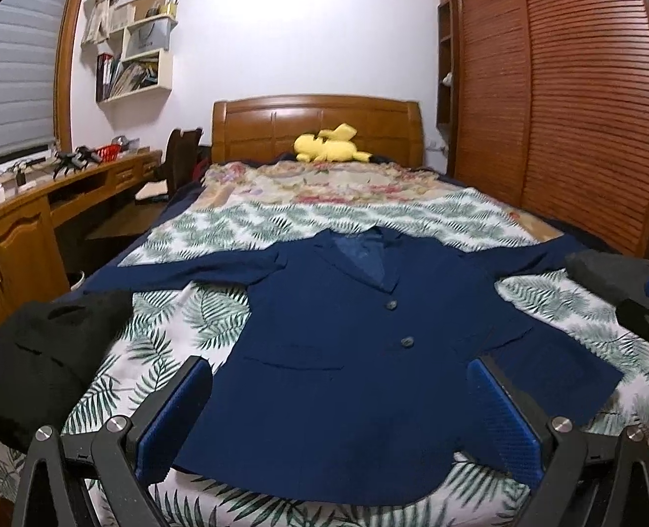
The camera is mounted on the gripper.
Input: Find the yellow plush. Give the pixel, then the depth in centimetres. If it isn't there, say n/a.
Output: (331, 145), 174 cm
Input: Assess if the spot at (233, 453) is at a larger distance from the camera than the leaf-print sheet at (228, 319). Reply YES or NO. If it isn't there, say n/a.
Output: NO
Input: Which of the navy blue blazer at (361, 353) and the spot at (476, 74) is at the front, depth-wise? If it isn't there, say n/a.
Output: It's the navy blue blazer at (361, 353).
